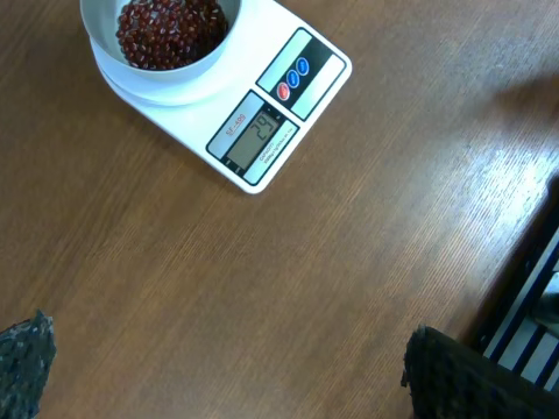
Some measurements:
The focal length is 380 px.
Q1. how far should the hand go to the side and up or down to be in front of the bowl at (104, 30)
(A) left by 11 cm, down by 7 cm (B) right by 11 cm, down by 7 cm (C) left by 11 cm, up by 7 cm (D) right by 11 cm, up by 7 cm
A1. C

Q2. how far should the hand go to the side and up or down to be in front of the blue button at (303, 68)
(A) right by 6 cm, up by 4 cm (B) right by 6 cm, down by 4 cm (C) left by 6 cm, up by 4 cm (D) left by 6 cm, down by 4 cm
A2. A

Q3. What forward distance along the tool axis separates the fingertips from the bowl at (104, 30)?
(A) 26 cm (B) 14 cm
A3. A

Q4. gripper pushed 60 cm where it points... still short of the blue button at (303, 68)?
(A) No (B) Yes
A4. A

